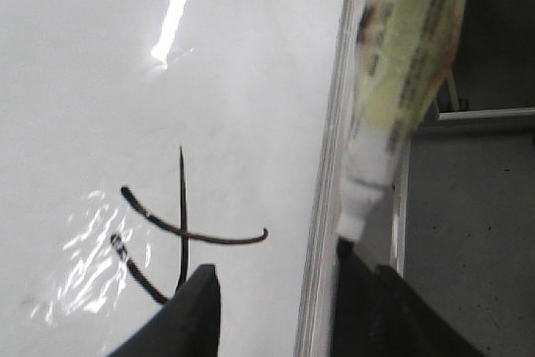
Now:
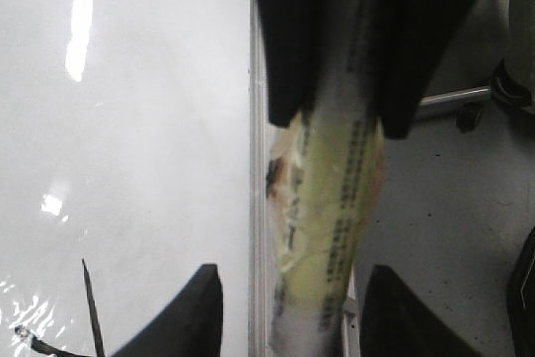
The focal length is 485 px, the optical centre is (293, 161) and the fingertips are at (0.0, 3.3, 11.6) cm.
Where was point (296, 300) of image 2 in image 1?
[369, 120]
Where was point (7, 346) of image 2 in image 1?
[112, 201]
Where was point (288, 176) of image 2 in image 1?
[379, 14]
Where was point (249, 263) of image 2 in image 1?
[316, 188]
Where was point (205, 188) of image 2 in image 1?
[287, 114]
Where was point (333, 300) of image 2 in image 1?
[401, 126]
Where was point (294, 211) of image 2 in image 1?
[380, 41]
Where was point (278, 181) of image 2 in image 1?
[369, 23]
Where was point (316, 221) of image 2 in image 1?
[398, 48]
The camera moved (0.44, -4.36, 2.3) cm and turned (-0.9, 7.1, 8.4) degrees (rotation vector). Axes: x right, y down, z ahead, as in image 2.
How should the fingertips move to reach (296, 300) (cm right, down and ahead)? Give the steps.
Match in image 1: (369, 120)
Lens distortion: small
With the camera's turn undone = (369, 120) rotated by (0.9, -7.1, -8.4) degrees = (301, 107)
Disparity in y = 107 - 300 = -193 px
Pixels from centre = 107 - 161 = -54 px
Depth = (focal length * move down - pixels from centre * move ahead) / disparity = (485 * (-4.36) - (-54) * 2.3) / (-193) = (-2114.6 - (-124.2)) / (-193) = -1990.4 / (-193) = 10.3 cm
Right of the camera = (x - centre x) * depth / focal length = (296 - 293) * 10.3 / 485 = 0.1 cm
Down from the camera = (y - centre y) * depth / focal length = (300 - 161) * 10.3 / 485 = 3.0 cm
Offset = (right, down, depth) - fingertips = (0.1, 3.0, 10.3) - (0.0, 3.3, 11.6) = (0.1, -0.3, -1.3) cm
Between the fingers? yes
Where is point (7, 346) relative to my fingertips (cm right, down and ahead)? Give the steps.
Match in image 1: (112, 201)
Lens distortion: small
With the camera's turn undone = (112, 201) rotated by (0.9, -7.1, -8.4) degrees = (48, 227)
Disparity in y = 227 - 346 = -119 px
Pixels from centre = 227 - 161 = 66 px
Depth = (focal length * move down - pixels from centre * move ahead) / disparity = (485 * (-4.36) - 66 * 2.3) / (-119) = (-2114.6 - 151.8) / (-119) = -2266.4 / (-119) = 19.0 cm
Right of the camera = (x - centre x) * depth / focal length = (7 - 293) * 19.0 / 485 = -11.2 cm
Down from the camera = (y - centre y) * depth / focal length = (346 - 161) * 19.0 / 485 = 7.2 cm
Offset = (right, down, depth) - fingertips = (-11.2, 7.2, 19.0) - (0.0, 3.3, 11.6) = (-11.2, 3.9, 7.4) cm
Between the fingers? no
